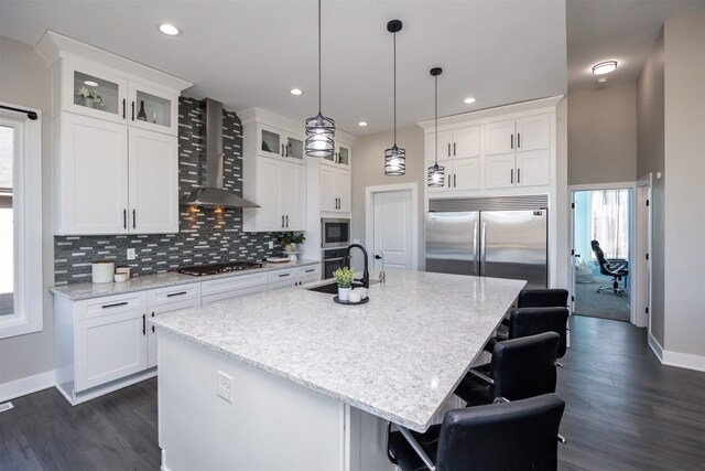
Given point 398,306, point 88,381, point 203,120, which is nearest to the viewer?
point 398,306

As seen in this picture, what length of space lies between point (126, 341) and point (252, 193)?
2164 mm

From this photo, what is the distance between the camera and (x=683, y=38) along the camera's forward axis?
10.2 ft

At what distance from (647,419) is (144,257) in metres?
4.50

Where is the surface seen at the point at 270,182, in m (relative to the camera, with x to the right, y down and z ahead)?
(-1.09, -0.70, 4.41)

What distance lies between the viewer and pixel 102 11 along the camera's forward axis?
7.45ft

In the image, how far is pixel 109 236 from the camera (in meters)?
3.17

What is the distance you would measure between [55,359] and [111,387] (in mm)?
615

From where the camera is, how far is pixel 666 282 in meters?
3.21

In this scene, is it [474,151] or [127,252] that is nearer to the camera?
[127,252]

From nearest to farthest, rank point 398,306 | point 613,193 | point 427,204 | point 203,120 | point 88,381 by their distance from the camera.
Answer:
point 398,306, point 88,381, point 203,120, point 427,204, point 613,193

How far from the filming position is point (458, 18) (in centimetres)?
239

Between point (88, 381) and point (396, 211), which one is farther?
point (396, 211)

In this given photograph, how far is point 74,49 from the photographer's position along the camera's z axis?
8.73 ft

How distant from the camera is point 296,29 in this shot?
2529 mm

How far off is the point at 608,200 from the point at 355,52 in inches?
334

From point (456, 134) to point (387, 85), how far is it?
1.57m

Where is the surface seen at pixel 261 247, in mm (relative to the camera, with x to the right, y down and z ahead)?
(-1296, 173, 4723)

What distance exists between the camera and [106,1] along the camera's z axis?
2.17 metres

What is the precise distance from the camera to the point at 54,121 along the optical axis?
9.14 ft

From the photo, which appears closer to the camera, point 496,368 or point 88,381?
point 496,368

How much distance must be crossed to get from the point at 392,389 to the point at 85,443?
2.28 m

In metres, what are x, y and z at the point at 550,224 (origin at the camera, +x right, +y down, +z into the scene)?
(2.39, -0.13, 4.01)
